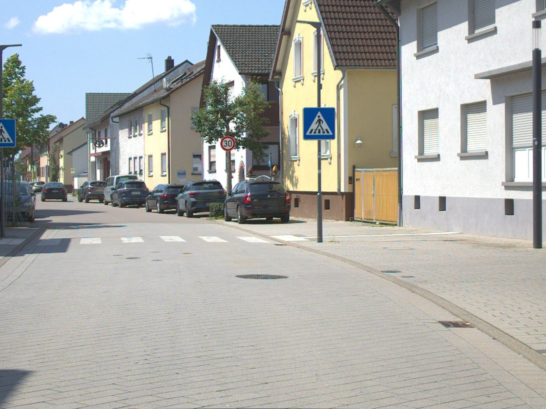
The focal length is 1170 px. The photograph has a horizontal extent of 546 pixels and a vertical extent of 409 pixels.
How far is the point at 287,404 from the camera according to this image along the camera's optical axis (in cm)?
780

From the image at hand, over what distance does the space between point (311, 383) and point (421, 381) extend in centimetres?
89

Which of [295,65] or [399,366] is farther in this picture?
[295,65]

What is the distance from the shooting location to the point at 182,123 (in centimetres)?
7040

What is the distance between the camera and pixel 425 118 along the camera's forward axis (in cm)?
3345

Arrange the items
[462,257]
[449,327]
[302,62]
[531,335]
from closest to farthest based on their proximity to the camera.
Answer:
[531,335] → [449,327] → [462,257] → [302,62]

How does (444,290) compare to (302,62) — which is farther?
(302,62)

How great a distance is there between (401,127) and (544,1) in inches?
567

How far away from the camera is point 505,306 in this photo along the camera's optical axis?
43.9 feet

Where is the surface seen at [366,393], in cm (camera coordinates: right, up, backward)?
(65, -130, -814)

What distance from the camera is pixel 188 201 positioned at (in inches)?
2042

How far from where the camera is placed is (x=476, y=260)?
20.1 metres

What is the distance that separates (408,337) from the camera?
1109cm

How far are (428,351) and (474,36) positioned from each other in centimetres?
2026

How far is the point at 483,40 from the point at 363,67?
34.3ft

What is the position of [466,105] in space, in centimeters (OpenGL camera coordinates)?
(497, 253, -3016)

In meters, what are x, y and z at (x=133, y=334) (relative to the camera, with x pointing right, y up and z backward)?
(-1.32, -1.23, -11.05)

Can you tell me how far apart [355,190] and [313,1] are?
316 inches

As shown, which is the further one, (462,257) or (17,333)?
(462,257)

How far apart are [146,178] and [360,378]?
61.8m

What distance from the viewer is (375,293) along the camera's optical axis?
15.1m

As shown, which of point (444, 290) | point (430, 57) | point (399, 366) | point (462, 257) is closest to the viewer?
point (399, 366)

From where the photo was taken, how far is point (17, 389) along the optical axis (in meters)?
8.31
